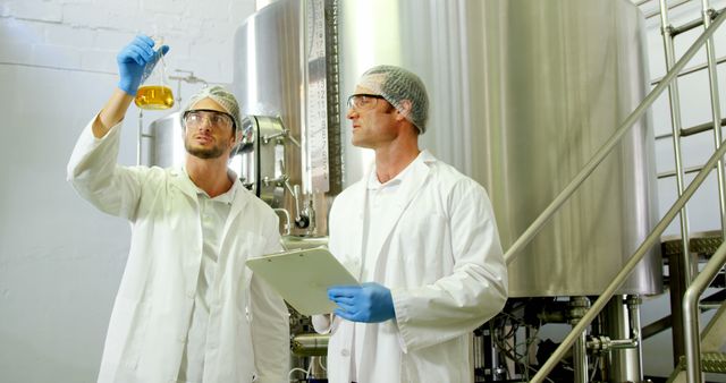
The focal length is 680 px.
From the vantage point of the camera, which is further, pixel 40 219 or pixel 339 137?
pixel 40 219

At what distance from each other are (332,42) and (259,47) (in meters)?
0.58

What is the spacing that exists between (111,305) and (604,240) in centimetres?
308

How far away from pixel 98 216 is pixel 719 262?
3.65 metres

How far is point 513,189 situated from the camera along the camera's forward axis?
2.40 m

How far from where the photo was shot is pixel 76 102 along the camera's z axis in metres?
4.26

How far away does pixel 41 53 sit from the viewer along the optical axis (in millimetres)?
4215

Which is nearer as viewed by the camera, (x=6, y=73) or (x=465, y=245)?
(x=465, y=245)

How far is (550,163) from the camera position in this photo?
2443 mm

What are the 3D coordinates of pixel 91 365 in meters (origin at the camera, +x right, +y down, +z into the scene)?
(-1.65, 1.06, 4.11)

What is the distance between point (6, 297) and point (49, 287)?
23 centimetres

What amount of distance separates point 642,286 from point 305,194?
1376 millimetres

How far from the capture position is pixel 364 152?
2.54m

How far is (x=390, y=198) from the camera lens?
62.6 inches

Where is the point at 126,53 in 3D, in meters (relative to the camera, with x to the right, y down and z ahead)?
(-0.55, -0.32, 1.56)

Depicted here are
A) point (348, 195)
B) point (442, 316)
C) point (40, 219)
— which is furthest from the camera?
point (40, 219)

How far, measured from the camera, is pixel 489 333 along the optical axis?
2.75m

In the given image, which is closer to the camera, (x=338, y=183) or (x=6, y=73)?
(x=338, y=183)

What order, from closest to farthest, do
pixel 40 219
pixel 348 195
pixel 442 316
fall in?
pixel 442 316, pixel 348 195, pixel 40 219

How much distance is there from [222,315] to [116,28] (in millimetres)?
3410

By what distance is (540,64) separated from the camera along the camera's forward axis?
2467 millimetres

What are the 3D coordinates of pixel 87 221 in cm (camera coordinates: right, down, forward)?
(-172, 19, 423)

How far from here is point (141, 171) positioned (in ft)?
5.79
